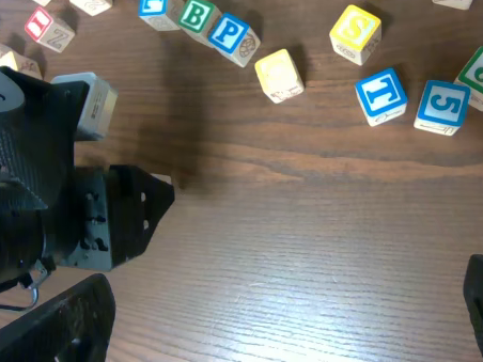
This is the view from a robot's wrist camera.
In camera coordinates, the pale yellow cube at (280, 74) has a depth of 28.2 cm.
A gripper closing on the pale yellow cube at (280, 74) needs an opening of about 3.2 cm.
